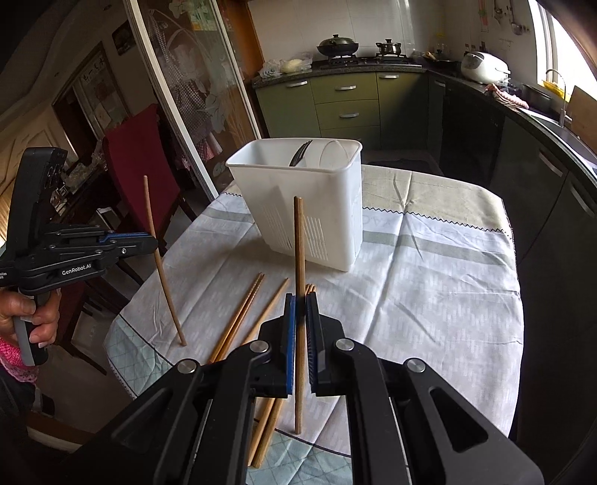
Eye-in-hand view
nearer of pixel (360, 91) and pixel (342, 300) ... pixel (342, 300)
farther target (pixel (440, 159), pixel (304, 215)) ... pixel (440, 159)
range to pixel (398, 119) (centimetres) ... 142
farther from camera (pixel (428, 217) vs pixel (290, 143)) ... pixel (428, 217)
d(pixel (398, 119), pixel (440, 159)) (centimetres) ... 44
